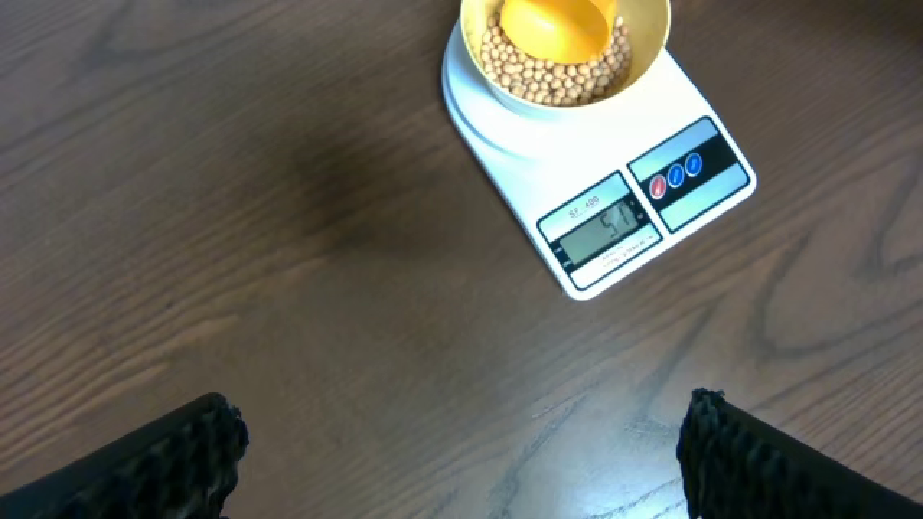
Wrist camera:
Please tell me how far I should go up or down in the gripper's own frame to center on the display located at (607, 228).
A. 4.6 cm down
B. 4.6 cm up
A

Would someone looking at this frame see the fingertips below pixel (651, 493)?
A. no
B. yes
A

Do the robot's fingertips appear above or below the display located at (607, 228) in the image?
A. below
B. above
A

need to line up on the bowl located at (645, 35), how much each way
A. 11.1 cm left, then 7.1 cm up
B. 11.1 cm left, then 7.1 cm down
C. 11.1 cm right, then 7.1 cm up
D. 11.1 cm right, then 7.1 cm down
C

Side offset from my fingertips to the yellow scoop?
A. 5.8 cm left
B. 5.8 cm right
B

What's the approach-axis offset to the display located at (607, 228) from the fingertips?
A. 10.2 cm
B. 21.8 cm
B

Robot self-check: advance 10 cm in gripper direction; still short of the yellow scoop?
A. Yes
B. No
A

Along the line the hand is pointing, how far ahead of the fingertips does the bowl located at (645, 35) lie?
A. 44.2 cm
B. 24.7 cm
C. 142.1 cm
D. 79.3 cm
B

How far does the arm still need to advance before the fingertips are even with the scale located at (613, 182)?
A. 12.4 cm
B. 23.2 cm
B

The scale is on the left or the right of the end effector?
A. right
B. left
A

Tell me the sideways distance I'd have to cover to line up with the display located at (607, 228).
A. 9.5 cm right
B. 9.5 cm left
A

